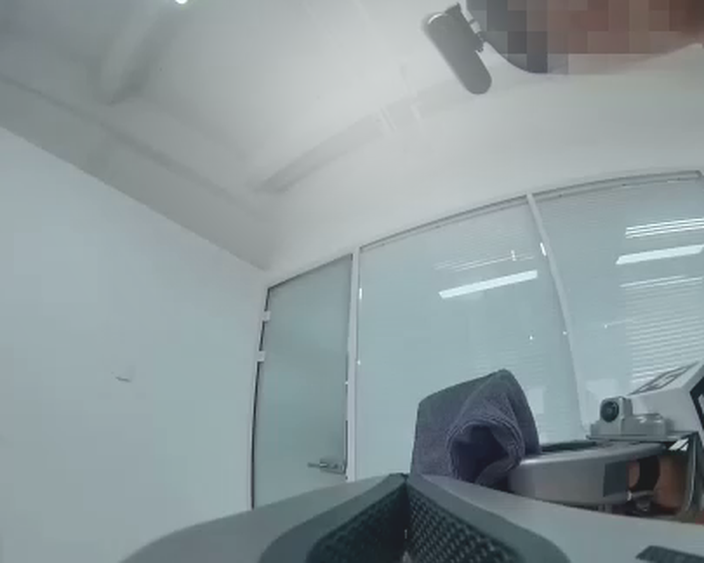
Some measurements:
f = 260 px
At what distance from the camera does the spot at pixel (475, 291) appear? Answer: Around 1.20 m.
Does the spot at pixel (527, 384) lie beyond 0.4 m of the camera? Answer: yes
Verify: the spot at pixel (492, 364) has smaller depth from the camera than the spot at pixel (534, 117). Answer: yes
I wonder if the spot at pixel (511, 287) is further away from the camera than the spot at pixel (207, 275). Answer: no
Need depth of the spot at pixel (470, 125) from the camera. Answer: 1.75 m or so.
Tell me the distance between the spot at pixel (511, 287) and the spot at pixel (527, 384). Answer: They're about 0.47 m apart.
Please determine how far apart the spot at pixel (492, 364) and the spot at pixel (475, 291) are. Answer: Around 0.38 m, point to point.
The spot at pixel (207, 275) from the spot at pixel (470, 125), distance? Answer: approx 2.19 m
